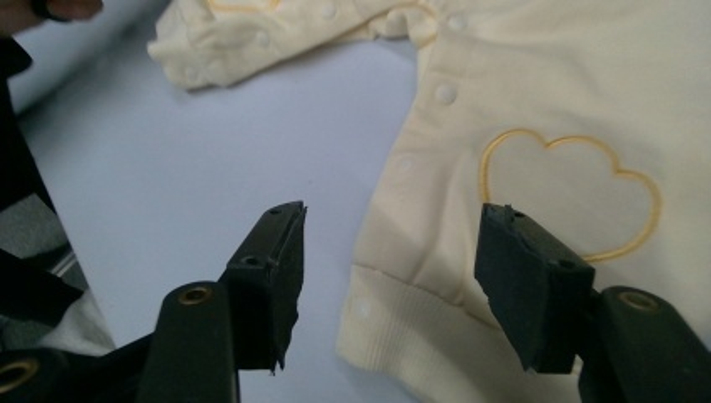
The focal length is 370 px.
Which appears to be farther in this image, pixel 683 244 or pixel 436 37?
pixel 436 37

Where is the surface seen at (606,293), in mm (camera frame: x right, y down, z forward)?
(47, 17, 67)

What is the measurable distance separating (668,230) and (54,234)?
1.293 metres

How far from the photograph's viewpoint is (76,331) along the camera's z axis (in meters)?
0.295

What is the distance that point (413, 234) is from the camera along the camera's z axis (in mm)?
155

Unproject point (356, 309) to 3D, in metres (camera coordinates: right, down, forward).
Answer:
(0.001, 0.043, 0.145)

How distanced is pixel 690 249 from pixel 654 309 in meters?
0.091

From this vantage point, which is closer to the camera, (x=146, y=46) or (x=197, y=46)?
(x=197, y=46)

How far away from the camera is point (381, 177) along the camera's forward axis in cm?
17.4

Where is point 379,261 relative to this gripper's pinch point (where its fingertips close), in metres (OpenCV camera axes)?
(0.002, 0.016, 0.042)

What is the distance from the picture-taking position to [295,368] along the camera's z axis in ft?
0.502

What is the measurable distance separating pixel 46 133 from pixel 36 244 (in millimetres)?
972

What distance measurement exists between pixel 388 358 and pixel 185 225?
0.457 feet

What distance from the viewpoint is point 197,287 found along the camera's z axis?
0.071 m

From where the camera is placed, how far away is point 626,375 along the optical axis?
2.06 inches

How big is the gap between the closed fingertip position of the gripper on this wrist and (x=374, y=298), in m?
0.038

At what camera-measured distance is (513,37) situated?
17.5cm

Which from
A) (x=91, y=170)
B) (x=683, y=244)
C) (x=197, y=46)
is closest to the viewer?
(x=683, y=244)

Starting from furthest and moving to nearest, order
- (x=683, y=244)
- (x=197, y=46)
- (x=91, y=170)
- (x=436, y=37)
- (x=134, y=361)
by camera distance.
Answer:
(x=91, y=170), (x=197, y=46), (x=436, y=37), (x=683, y=244), (x=134, y=361)

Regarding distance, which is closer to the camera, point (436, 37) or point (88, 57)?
point (436, 37)

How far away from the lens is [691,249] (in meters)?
0.126

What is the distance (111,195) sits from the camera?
9.21 inches

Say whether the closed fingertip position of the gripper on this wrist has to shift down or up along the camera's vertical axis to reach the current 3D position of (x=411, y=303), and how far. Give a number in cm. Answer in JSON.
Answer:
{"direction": "down", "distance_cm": 2.7}

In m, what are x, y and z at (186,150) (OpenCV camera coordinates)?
(-0.105, -0.033, 0.229)

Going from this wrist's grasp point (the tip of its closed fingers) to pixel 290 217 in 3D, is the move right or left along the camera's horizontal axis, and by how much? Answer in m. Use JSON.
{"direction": "left", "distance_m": 0.025}

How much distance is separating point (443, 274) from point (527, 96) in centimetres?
9.1

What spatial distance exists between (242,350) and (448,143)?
130 millimetres
